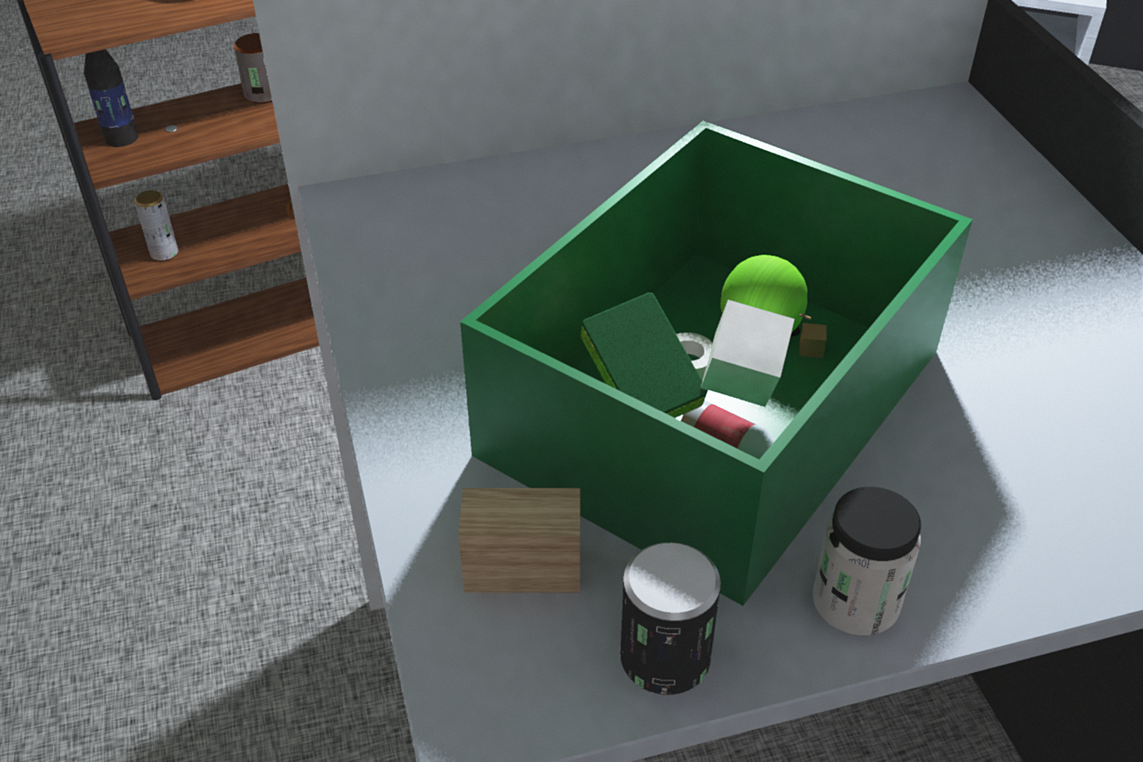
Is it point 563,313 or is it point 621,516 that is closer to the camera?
point 621,516

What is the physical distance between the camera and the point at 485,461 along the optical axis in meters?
1.174

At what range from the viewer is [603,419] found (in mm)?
1022

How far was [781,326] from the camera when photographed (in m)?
1.055

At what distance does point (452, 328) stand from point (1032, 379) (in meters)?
0.604

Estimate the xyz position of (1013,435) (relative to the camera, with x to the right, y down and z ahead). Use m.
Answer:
(0.430, 0.053, 1.200)

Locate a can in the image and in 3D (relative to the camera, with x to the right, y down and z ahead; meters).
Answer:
(669, 617), at (0.073, 0.176, 0.917)

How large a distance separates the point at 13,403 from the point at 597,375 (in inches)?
65.81

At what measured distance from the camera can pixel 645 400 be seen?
42.64 inches

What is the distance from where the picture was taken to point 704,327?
1313 mm

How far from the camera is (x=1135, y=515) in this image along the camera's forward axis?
112.7 centimetres

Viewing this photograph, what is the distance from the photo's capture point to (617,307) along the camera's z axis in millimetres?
1117

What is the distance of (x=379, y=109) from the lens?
4.824ft

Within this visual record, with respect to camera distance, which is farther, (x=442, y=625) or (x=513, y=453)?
(x=513, y=453)

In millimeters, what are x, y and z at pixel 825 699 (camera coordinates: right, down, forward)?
(206, 258, 998)

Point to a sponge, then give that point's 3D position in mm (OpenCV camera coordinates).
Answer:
(644, 356), at (65, -22, 1100)

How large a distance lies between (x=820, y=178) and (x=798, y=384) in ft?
0.682

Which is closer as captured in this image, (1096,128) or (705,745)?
(1096,128)

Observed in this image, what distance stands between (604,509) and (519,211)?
1.633 ft
